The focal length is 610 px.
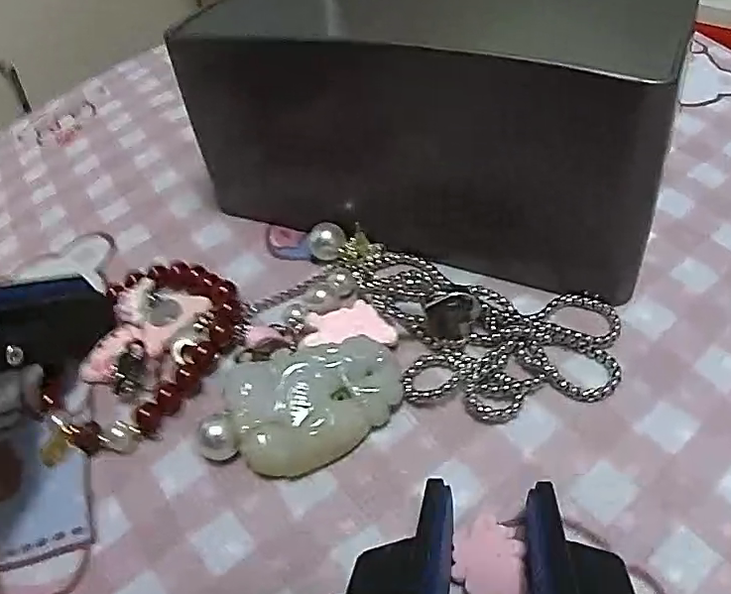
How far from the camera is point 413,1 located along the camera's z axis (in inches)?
8.59

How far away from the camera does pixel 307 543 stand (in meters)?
0.126

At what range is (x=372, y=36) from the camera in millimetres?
238

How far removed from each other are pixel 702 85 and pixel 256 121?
190mm

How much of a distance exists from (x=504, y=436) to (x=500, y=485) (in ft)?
0.042

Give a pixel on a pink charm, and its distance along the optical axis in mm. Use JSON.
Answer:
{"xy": [498, 576], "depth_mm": 110}

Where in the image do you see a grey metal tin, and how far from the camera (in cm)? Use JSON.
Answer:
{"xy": [428, 140], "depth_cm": 14.8}

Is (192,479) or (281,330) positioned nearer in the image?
(192,479)

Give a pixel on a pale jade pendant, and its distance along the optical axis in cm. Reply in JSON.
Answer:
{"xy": [309, 408], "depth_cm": 13.9}

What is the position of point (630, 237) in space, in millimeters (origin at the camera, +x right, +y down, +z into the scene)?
(65, -16, 141)

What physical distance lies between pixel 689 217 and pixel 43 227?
0.803ft

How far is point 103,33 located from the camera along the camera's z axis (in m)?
0.873

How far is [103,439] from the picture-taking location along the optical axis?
6.04 inches

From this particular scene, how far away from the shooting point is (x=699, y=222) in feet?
0.575

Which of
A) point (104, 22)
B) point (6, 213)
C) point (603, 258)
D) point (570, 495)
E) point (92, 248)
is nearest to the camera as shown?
point (570, 495)

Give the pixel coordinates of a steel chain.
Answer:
[518,348]

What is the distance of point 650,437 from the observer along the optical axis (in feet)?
0.421

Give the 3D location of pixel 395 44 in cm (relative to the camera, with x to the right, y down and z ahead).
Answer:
(0.5, -5.8, 13.3)

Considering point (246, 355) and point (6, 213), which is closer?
point (246, 355)

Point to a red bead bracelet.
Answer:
[190, 348]

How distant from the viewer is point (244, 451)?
0.453ft

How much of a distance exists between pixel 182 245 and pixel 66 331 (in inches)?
2.17
